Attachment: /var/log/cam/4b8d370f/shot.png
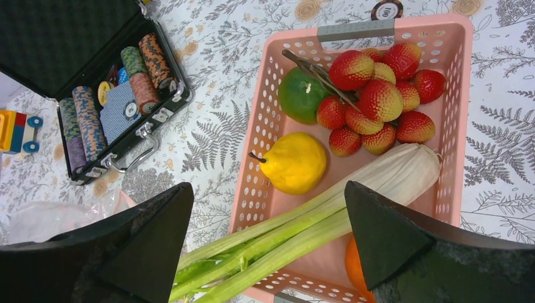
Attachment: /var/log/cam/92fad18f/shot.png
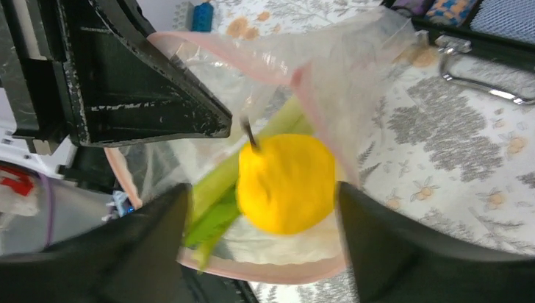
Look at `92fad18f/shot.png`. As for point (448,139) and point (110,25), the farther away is point (448,139).
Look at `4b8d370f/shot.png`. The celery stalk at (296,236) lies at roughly 273mm from the camera.
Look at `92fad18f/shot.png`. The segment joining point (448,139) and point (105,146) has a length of 331mm.
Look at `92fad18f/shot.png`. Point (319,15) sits 482mm from the camera.
